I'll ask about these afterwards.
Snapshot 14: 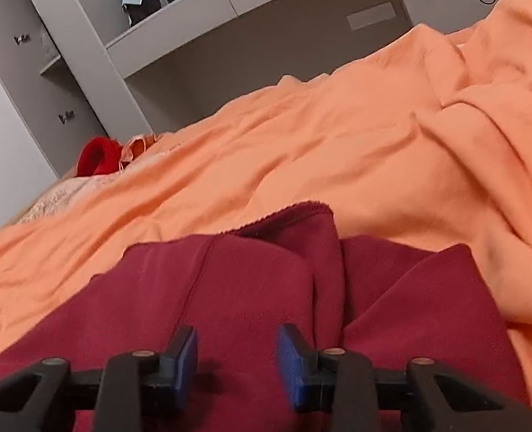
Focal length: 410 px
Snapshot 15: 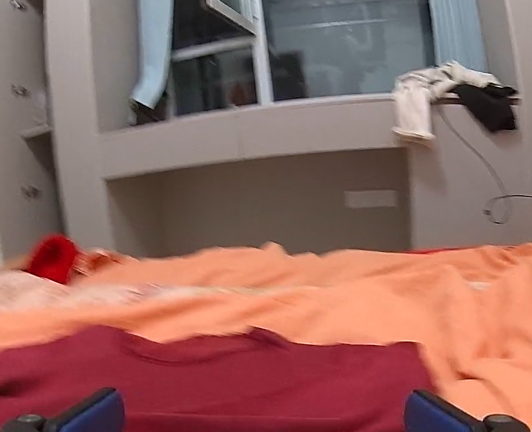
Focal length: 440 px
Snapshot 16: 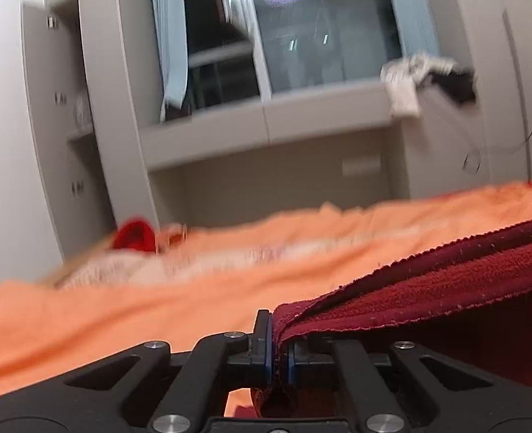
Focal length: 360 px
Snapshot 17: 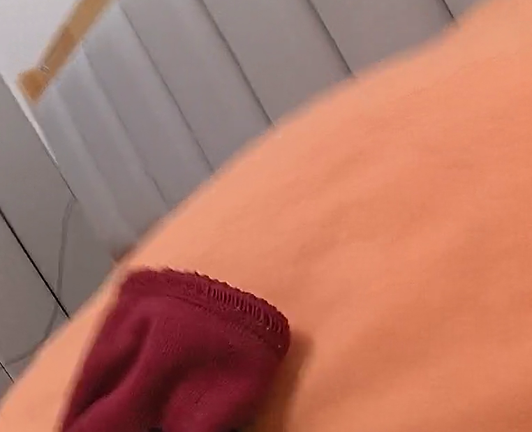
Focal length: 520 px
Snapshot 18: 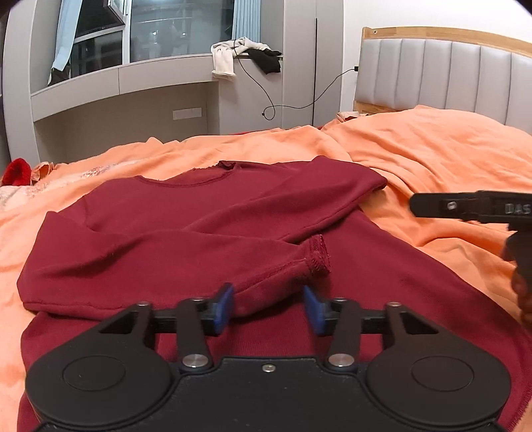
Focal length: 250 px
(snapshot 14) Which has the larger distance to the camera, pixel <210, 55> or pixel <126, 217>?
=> pixel <210, 55>
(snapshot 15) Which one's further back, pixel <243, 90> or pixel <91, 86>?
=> pixel <243, 90>
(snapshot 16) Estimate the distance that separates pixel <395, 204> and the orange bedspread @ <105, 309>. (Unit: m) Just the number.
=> 1.04
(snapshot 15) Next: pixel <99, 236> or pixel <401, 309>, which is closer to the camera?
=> pixel <401, 309>
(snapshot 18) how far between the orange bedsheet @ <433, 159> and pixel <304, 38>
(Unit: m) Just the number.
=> 1.65
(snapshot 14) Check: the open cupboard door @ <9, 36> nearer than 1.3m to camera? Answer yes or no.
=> No.
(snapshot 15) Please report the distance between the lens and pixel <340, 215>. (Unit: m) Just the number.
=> 2.28
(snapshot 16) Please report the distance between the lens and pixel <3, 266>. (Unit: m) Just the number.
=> 1.43
